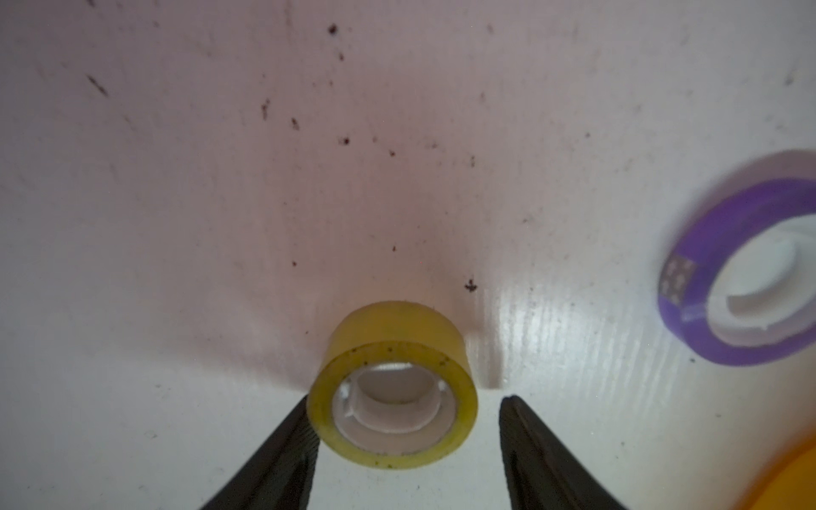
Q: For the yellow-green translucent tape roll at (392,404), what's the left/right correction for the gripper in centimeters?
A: Left: 0.6 cm.
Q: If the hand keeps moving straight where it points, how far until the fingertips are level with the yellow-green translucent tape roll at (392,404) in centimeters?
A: 0.5 cm.
